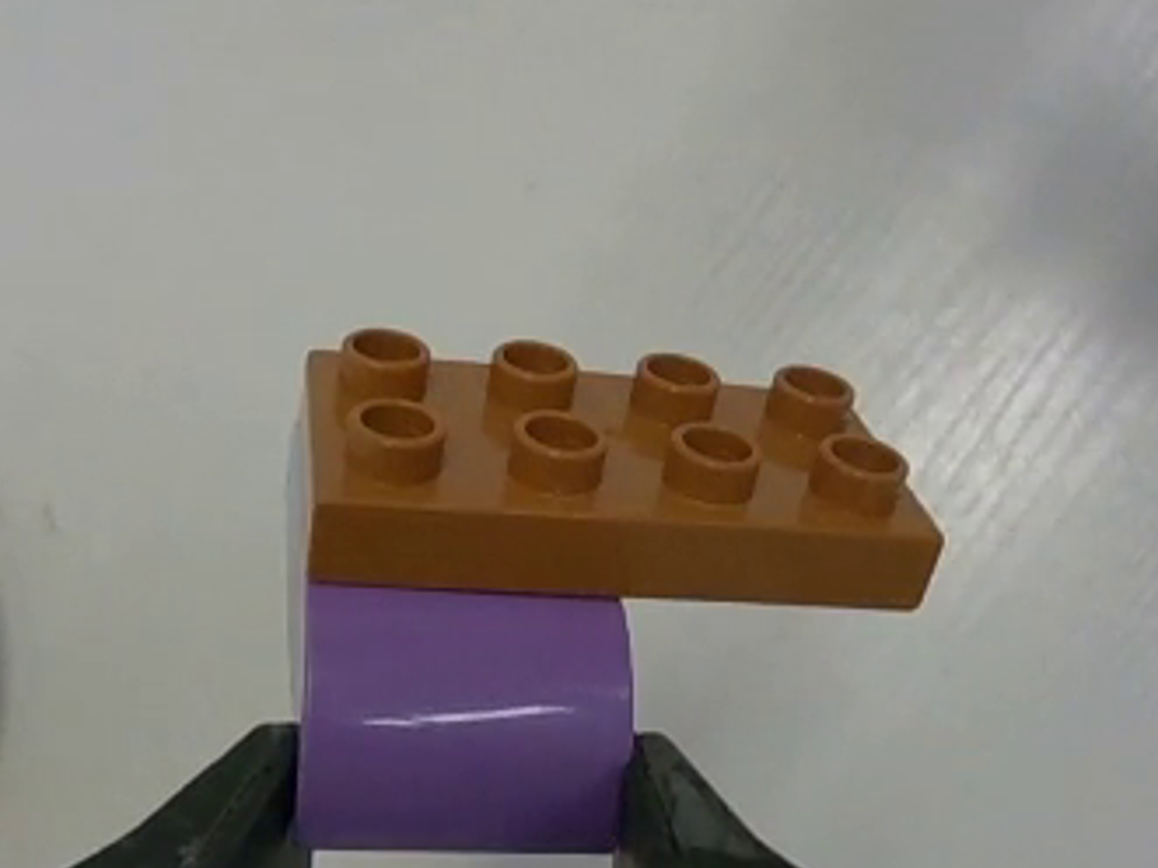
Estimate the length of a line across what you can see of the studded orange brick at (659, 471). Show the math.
Actual span ≈ 5.9 cm
Edge pixels: (308, 453), (909, 485)
Span in the image = √((909 - 308)² + (485 - 453)²) = 602 px
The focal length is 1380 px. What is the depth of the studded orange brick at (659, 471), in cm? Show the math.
Distance = focal length × actual span / span in the image = 1380 × 5.9 / 602 = 13.5 cm
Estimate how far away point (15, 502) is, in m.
0.345
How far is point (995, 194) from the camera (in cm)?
28.9
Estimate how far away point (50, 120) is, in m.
0.349
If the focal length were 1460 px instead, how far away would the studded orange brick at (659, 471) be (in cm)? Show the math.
Distance = focal length × actual span / span in the image = 1460 × 5.9 / 602 = 14.3 cm
